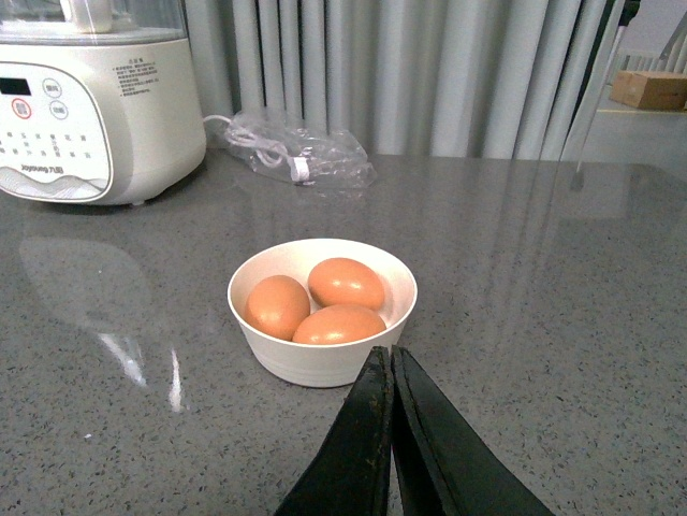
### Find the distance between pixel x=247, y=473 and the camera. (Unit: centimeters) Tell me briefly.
Measured from the camera, pixel x=247, y=473 is 20.9 cm away.

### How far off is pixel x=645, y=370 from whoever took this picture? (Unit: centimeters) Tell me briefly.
Pixel x=645, y=370 appears at a camera distance of 27.4 cm.

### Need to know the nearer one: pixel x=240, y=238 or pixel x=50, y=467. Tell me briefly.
Of pixel x=240, y=238 and pixel x=50, y=467, the camera is closer to pixel x=50, y=467.

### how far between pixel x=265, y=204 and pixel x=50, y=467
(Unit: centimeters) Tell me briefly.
Pixel x=265, y=204 and pixel x=50, y=467 sit about 33.9 cm from each other.

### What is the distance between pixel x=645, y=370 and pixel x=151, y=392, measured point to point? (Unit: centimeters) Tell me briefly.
The straight-line distance between pixel x=645, y=370 and pixel x=151, y=392 is 31.0 cm.

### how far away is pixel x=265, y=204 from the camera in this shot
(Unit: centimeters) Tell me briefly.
Measured from the camera, pixel x=265, y=204 is 49.9 cm away.

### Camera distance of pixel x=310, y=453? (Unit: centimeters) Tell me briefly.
In this image, the depth of pixel x=310, y=453 is roughly 22.0 cm.

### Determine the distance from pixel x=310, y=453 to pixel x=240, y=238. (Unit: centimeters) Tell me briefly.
A string stretched from pixel x=310, y=453 to pixel x=240, y=238 would measure 25.4 cm.

